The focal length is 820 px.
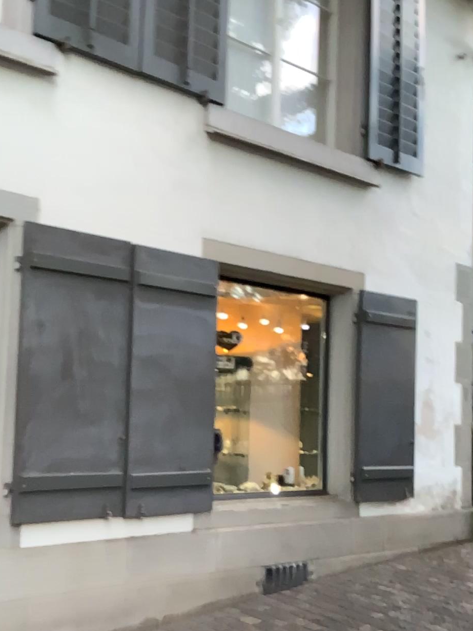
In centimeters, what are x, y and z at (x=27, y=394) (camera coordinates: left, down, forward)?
(101, 38, 394)

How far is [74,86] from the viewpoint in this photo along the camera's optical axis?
4265 millimetres

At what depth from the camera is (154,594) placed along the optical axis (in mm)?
4361

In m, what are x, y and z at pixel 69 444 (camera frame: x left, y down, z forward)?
(0.82, 0.64, 4.04)

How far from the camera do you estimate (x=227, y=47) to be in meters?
5.01

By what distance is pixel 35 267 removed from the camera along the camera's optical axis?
13.2ft

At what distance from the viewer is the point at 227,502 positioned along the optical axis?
16.2ft

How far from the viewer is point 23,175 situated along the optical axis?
4034 millimetres

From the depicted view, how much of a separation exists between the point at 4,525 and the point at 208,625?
1.21 meters

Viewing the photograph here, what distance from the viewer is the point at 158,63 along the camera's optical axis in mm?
4597

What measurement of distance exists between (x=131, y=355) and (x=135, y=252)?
55 centimetres

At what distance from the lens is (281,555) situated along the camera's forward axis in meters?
4.93

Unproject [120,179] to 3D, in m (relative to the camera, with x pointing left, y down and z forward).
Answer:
(0.62, -0.73, 4.43)

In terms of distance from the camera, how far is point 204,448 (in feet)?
15.3
